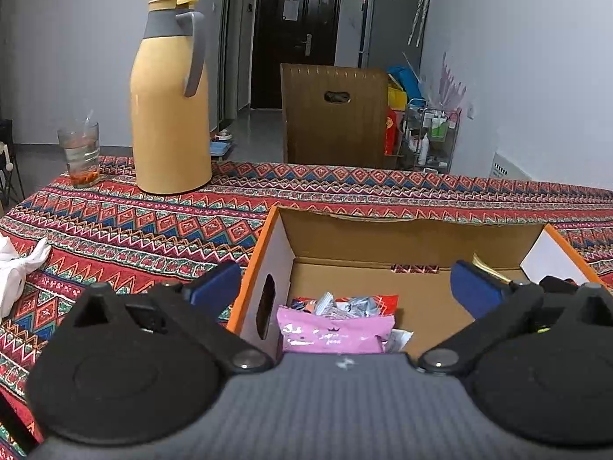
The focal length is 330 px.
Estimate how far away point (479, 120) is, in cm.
175.2
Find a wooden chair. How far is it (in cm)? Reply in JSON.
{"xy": [334, 117], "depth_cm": 113.7}
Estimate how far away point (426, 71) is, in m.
2.72
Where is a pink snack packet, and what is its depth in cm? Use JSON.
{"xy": [334, 335], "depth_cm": 19.1}
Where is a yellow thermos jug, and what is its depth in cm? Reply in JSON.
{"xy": [171, 108], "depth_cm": 43.5}
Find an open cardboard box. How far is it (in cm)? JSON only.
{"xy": [409, 236], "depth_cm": 35.6}
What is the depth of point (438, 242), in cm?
36.0
